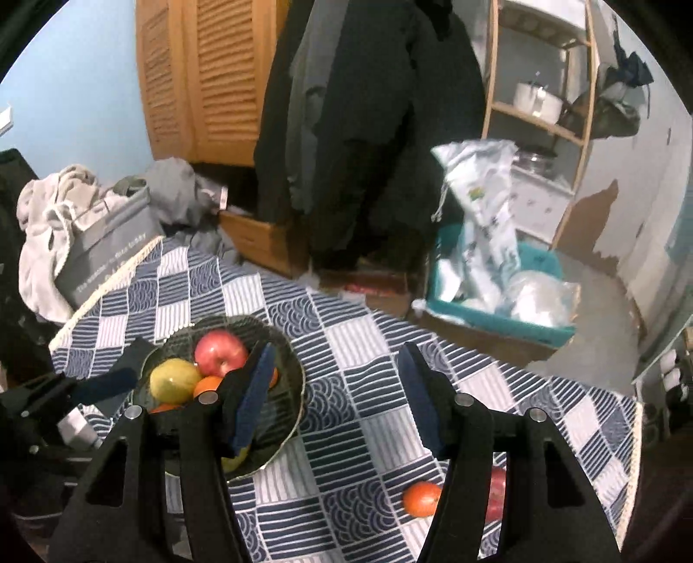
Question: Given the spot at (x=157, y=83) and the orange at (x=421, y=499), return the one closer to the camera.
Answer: the orange at (x=421, y=499)

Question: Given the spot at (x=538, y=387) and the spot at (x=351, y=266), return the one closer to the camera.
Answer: the spot at (x=538, y=387)

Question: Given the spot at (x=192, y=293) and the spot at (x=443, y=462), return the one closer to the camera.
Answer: the spot at (x=443, y=462)

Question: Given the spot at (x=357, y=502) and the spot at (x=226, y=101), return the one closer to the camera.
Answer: the spot at (x=357, y=502)

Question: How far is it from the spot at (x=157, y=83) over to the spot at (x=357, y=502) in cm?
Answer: 130.0 centimeters

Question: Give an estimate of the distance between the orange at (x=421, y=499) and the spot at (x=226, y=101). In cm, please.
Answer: 95.4 centimeters

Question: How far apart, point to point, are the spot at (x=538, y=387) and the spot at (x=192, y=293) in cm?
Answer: 61.4 centimeters

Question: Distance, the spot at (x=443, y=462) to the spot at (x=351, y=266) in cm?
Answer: 69.8 centimeters

